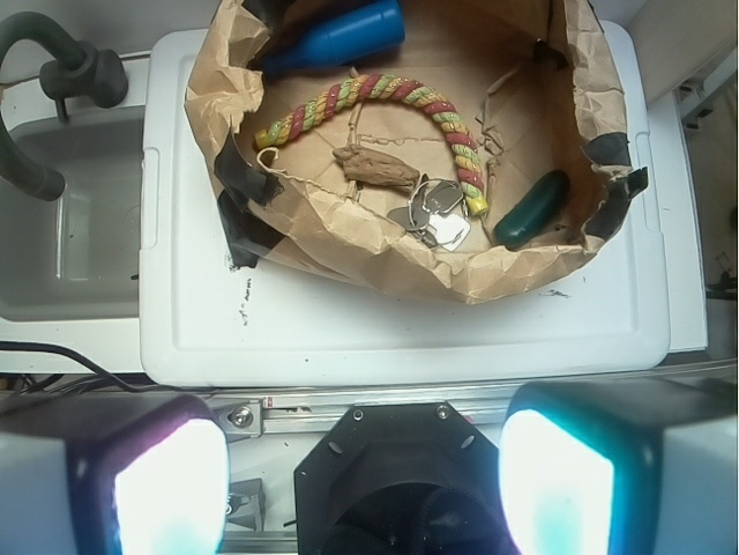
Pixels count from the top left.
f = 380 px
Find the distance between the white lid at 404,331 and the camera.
Roughly 11in from the viewpoint.
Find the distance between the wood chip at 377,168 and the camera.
Roughly 11in from the viewpoint.
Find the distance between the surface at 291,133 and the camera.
Roughly 11in from the viewpoint.
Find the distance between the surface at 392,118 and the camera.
Roughly 11in from the viewpoint.
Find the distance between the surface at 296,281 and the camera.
Roughly 12in from the viewpoint.
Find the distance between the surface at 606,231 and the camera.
Roughly 7in from the viewpoint.
